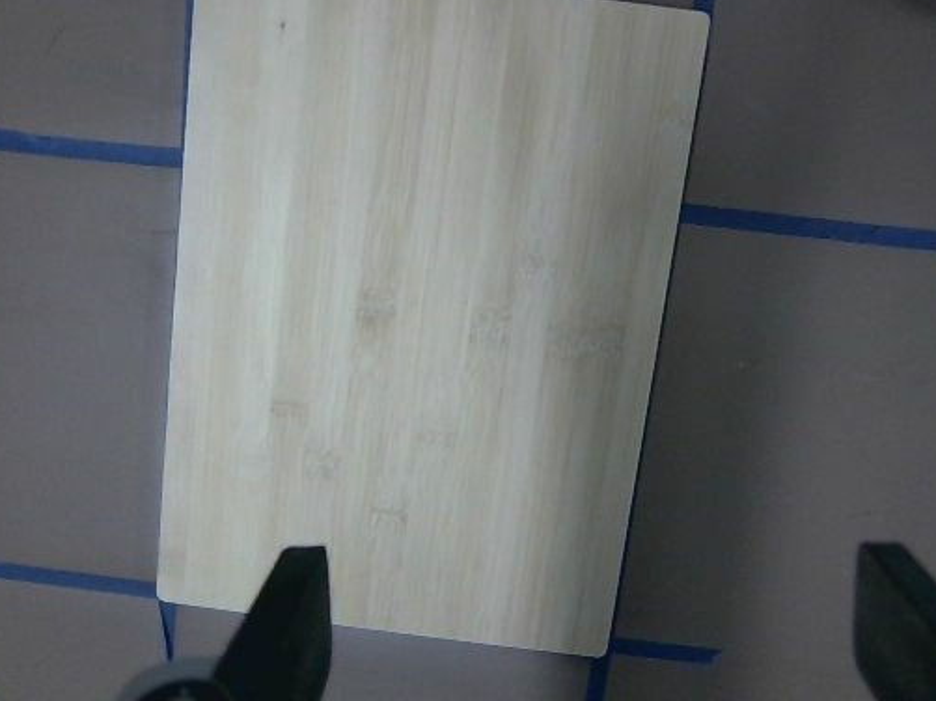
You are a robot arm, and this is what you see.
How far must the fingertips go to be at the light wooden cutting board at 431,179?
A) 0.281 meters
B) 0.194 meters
A
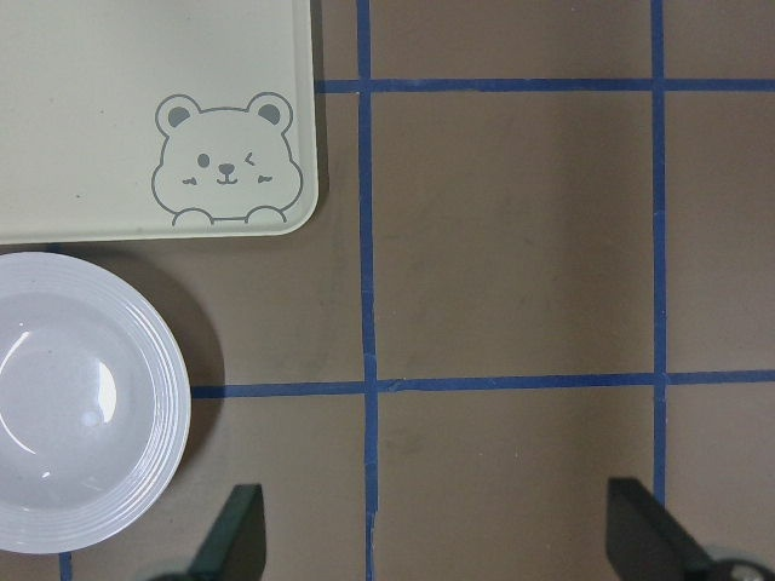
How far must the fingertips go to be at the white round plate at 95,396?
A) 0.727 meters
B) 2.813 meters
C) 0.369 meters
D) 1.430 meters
C
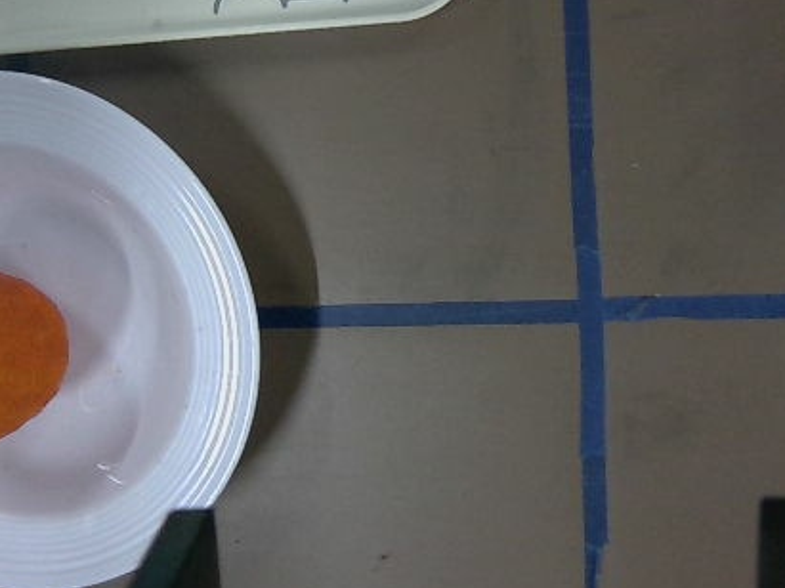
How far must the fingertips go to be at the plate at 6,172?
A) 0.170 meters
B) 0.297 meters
B
